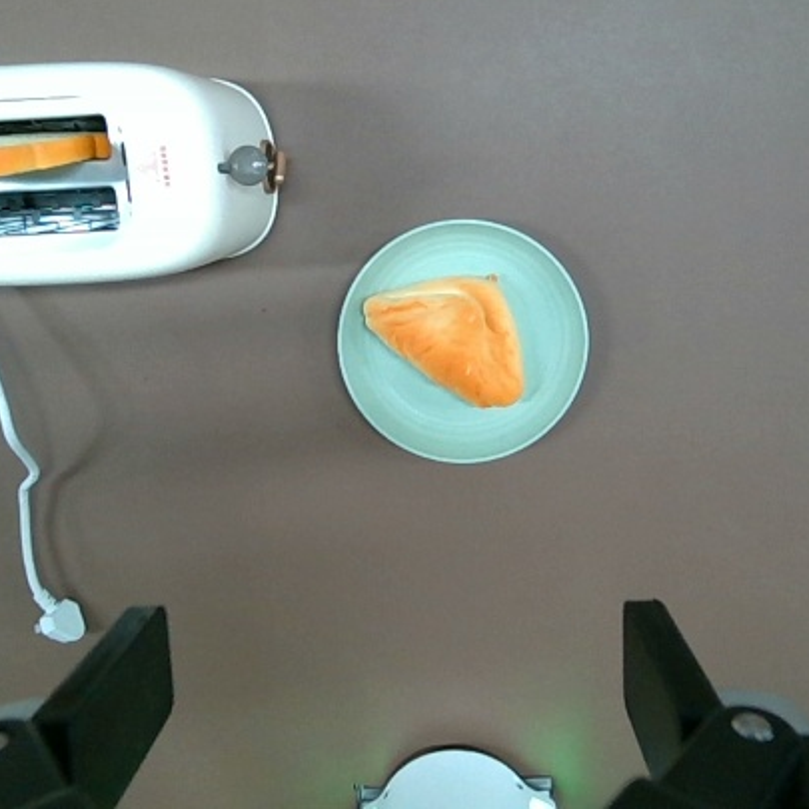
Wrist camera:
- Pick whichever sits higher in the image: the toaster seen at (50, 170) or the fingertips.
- the toaster seen at (50, 170)
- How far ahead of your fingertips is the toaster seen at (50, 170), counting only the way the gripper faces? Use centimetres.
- 31.4 cm
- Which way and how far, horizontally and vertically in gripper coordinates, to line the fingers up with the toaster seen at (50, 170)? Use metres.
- left: 0.230 m, then up: 0.109 m
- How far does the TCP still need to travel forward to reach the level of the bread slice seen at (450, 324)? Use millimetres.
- 434 mm
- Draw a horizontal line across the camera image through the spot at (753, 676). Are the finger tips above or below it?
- above
